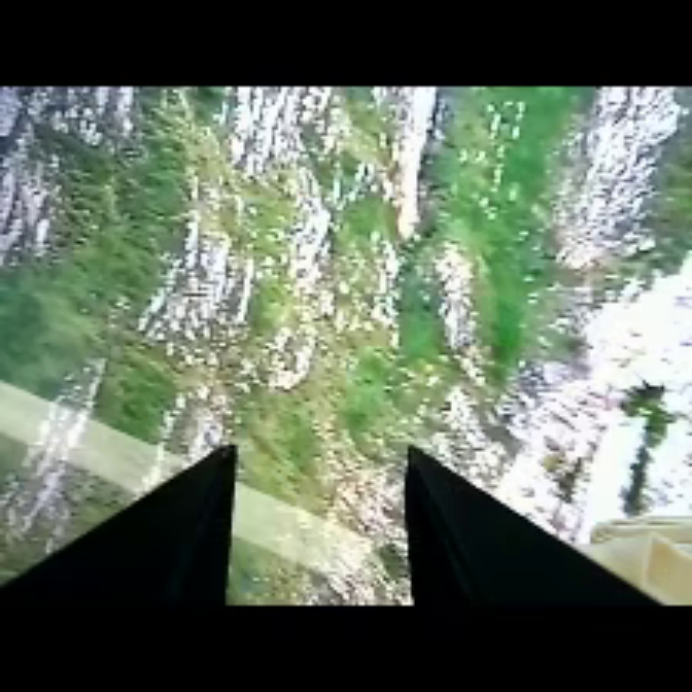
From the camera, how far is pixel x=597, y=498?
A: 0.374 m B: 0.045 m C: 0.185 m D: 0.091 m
A

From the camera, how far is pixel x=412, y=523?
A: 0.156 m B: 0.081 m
A

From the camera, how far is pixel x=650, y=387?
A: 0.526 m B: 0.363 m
B

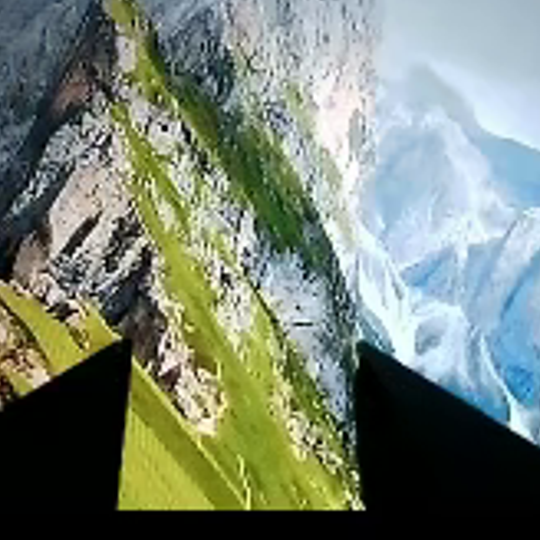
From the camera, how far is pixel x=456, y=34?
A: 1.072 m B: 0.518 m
B

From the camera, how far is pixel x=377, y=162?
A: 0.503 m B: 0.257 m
A

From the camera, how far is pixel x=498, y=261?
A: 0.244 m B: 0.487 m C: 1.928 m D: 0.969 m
B

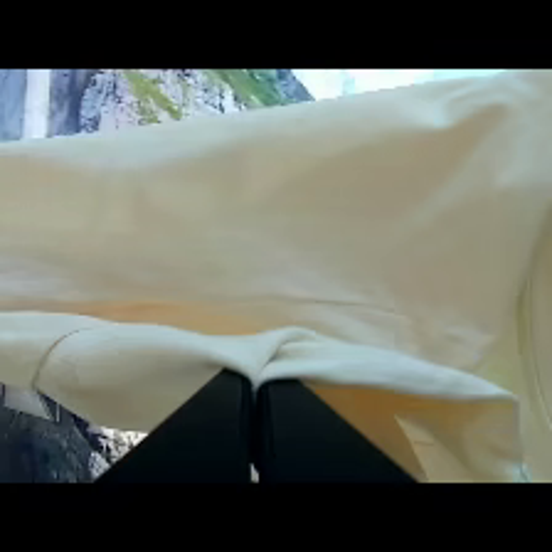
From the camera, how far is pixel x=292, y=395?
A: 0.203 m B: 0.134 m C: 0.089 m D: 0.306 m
B

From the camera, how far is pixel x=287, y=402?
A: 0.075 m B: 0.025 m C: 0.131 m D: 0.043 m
C

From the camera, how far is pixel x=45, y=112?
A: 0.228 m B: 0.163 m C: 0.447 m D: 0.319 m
C

